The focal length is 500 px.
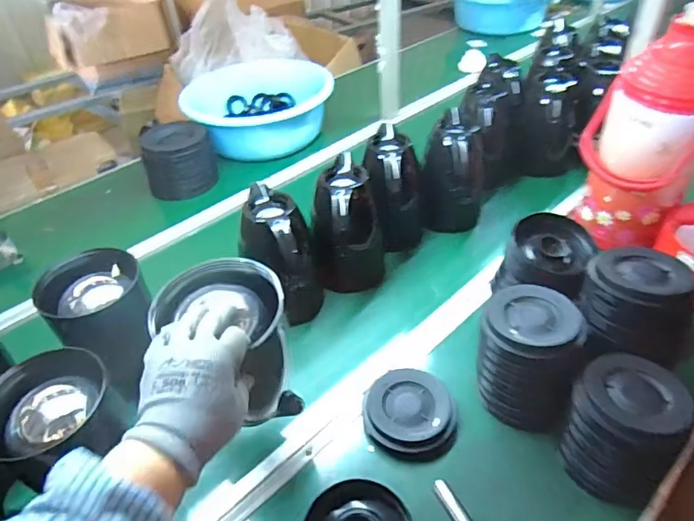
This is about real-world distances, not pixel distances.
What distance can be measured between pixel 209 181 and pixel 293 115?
25.6 centimetres

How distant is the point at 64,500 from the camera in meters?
0.314

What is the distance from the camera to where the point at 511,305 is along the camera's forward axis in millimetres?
636

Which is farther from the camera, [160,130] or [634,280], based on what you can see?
[160,130]

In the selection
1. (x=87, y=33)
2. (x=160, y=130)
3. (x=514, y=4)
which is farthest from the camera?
(x=87, y=33)

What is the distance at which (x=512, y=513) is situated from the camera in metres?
0.593

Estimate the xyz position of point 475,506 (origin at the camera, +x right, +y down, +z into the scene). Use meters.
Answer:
(0.154, 0.296, 0.599)

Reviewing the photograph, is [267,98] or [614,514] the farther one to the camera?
[267,98]

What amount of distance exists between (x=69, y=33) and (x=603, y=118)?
7.685 ft

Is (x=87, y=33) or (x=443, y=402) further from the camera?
(x=87, y=33)

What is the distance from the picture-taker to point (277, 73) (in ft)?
4.486

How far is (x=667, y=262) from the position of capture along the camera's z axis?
0.616 metres

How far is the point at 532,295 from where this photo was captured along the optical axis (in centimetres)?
64.5

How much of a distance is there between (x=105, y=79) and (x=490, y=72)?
202.4cm

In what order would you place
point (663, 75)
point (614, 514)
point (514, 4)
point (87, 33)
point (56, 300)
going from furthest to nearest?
point (87, 33) → point (514, 4) → point (663, 75) → point (56, 300) → point (614, 514)

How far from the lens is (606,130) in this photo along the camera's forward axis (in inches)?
32.20

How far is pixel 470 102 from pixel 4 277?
39.34 inches

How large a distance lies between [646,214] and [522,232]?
0.838 feet

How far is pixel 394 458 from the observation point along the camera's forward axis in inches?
24.87

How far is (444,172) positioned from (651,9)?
0.402 meters

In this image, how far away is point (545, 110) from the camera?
3.267 feet

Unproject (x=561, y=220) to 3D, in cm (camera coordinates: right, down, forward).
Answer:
(33.0, -6.2, 76.3)

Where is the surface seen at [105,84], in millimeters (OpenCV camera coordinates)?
(-1163, -850, 2411)
